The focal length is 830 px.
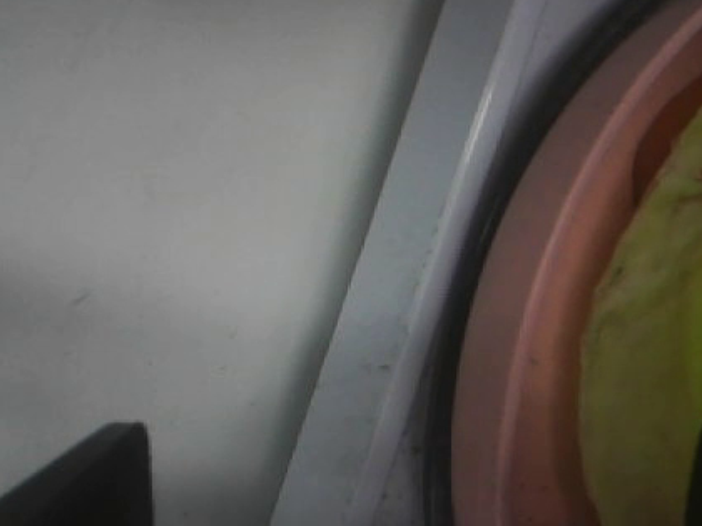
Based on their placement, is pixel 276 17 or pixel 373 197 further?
pixel 373 197

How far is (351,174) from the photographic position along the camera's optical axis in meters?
0.217

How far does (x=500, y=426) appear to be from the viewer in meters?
0.153

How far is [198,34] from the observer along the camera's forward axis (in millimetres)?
193

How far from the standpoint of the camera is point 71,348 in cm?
19.2

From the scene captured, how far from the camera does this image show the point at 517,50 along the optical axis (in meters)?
0.184

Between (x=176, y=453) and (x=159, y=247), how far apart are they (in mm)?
51

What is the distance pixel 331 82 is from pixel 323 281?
51 mm

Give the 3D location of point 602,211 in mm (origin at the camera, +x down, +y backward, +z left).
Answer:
(-12, -186, -57)

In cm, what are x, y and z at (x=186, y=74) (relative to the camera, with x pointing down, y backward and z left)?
(-4.3, -19.4, 3.7)

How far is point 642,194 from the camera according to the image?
0.620ft

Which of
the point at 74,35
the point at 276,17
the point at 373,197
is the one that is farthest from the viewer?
the point at 373,197

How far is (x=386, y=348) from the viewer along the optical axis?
18.4cm

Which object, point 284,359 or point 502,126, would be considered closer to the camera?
point 502,126

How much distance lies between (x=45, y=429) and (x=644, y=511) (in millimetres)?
138

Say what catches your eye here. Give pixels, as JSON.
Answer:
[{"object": "pink plate", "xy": [559, 333]}]

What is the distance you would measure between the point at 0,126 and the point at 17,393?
57mm

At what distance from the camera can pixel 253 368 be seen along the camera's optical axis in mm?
214
